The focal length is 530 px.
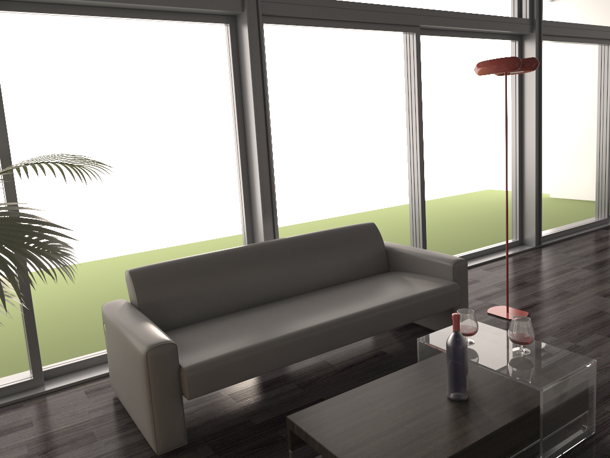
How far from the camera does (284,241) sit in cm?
344

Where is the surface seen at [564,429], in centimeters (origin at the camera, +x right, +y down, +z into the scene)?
(108, 92, 219)

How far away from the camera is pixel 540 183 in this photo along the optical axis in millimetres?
5585

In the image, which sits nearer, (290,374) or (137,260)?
(290,374)

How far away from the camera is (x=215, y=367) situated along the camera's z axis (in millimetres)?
2384

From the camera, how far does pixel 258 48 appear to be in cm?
363

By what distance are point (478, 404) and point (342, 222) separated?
5709mm

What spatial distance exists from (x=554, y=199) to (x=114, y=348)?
7.91 meters

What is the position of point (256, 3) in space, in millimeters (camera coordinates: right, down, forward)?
(-330, -1396, 3593)

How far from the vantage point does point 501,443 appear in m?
2.02

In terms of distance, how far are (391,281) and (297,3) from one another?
81.7 inches

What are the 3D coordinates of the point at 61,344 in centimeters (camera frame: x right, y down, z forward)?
(-175, 98, 379)

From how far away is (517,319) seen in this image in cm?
244

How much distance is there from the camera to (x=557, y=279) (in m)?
4.54

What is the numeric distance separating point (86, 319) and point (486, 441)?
337cm

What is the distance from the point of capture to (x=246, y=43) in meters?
3.60

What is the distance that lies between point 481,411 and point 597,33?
5.42m

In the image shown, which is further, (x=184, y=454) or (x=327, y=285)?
(x=327, y=285)

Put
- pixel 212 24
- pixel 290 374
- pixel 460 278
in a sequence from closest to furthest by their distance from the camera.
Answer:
pixel 290 374, pixel 460 278, pixel 212 24

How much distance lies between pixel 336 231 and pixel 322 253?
23 cm

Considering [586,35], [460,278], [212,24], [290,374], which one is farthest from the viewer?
[586,35]

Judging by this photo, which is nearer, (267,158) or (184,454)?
(184,454)

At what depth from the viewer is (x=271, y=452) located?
93.0 inches
